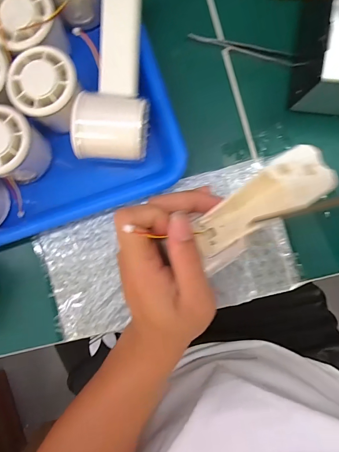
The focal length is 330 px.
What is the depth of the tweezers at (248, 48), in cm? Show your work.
Edges: (191, 33), (306, 64)
Actual span parallel to the image plane ≈ 11.0 cm
Span in the image = √((306 − 191)² + (64 − 33)²) = 119 px
Depth = focal length × actual span ÷ span in the image = 330 × 11.0 ÷ 119 = 30.5 cm
